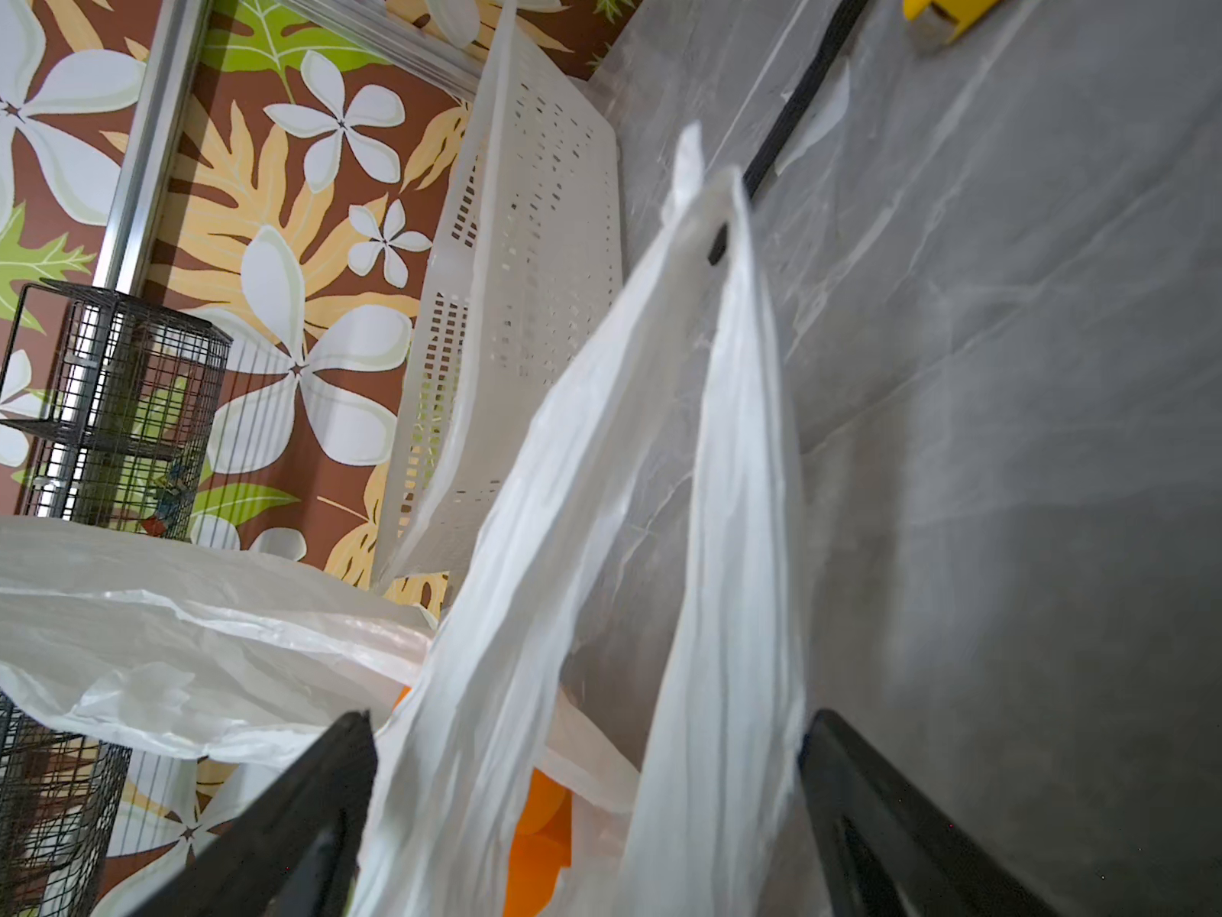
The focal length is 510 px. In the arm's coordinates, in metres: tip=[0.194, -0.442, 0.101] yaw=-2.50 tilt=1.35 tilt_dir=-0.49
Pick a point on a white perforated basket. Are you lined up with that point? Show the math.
White perforated basket: pixel (523, 278)
Where the gripper would land if lowered straight down: (892, 766)
Gap right in the image ≈ -0.056 m
Gap up in the image ≈ 0.192 m
Image right, in the arm's axes = (cos(yaw), sin(yaw)) = (cos(-2.50), sin(-2.50)) = (-0.801, -0.598)
Image up, in the arm's axes = (-sin(yaw), cos(yaw)) = (0.598, -0.801)
Move = gap right × image right + gap up × image up = -0.056 × (-0.801, -0.598) + 0.192 × (0.598, -0.801) = (0.160, -0.120) m
New position = tip + move = (0.194, -0.442) + (0.160, -0.120) = (0.354, -0.562) m
Distance to move = √(0.160² + (-0.120)²) = 0.200 m
Lined up (within 0.02 m)? 0.200 ≥ 0.02, so no
